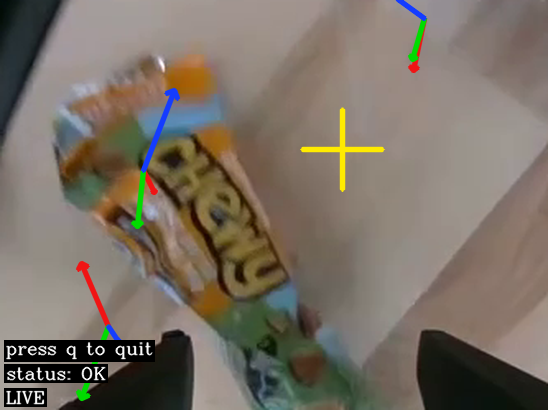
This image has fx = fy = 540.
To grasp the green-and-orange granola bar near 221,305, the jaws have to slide left.
